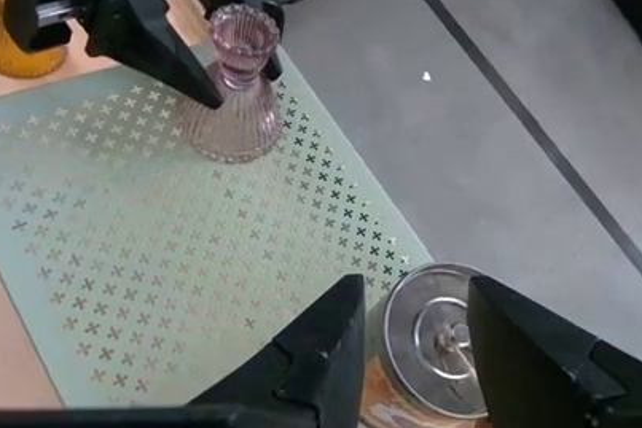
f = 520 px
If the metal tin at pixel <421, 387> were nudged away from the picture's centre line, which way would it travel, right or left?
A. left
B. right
B.

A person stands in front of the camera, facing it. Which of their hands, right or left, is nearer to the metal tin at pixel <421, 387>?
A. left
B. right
A.

